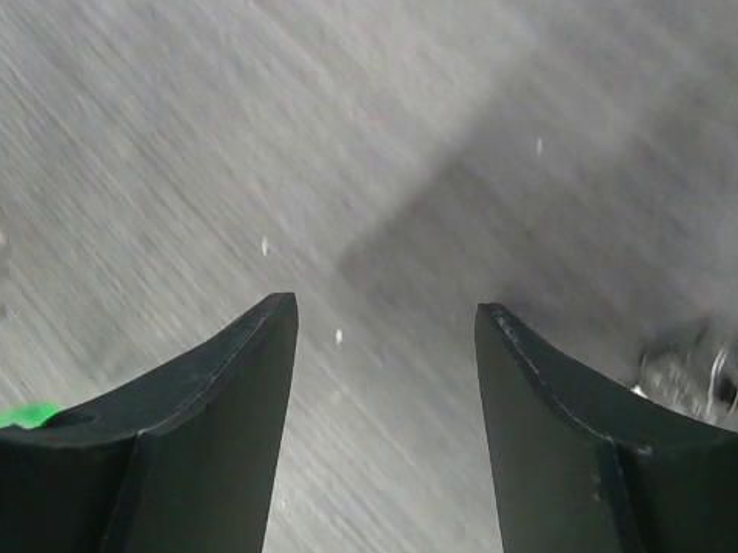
what is distance of point <643, 28> to the camera
(in cm)
Answer: 12 cm.
How far does the camera sit from point <493, 288>? (in cm)
Answer: 15 cm.
What's the length of the vector from point <395, 102> to point <413, 365>? (in cm)
Answer: 7 cm.
distance point <487, 549> and point <643, 28>
(in cm)
Answer: 14 cm.
What's the z-distance of point <413, 365> from the camera? (in cm)
Answer: 17 cm.
